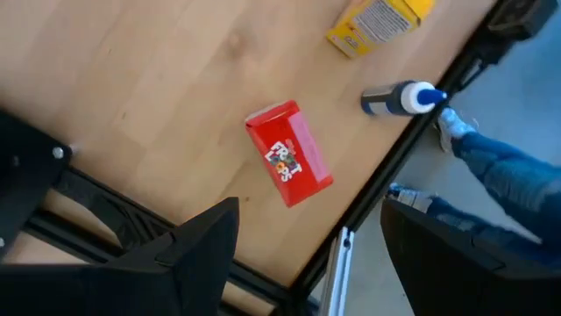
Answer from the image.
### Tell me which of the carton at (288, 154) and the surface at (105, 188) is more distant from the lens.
The surface at (105, 188)

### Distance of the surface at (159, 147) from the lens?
About 31 centimeters

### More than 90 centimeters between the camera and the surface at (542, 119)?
Yes

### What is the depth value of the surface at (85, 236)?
About 30 centimeters

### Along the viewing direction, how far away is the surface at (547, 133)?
About 139 centimeters

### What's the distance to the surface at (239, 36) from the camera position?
About 31 centimeters

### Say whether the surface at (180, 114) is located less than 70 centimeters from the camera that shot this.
Yes

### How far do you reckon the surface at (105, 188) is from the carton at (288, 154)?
About 22 centimeters

